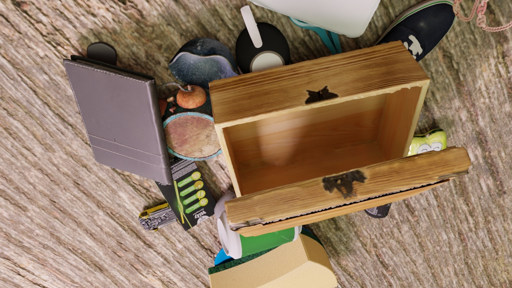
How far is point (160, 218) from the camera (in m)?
0.74
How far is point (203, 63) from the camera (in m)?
0.54
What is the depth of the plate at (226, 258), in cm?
81.3
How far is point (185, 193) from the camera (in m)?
0.70
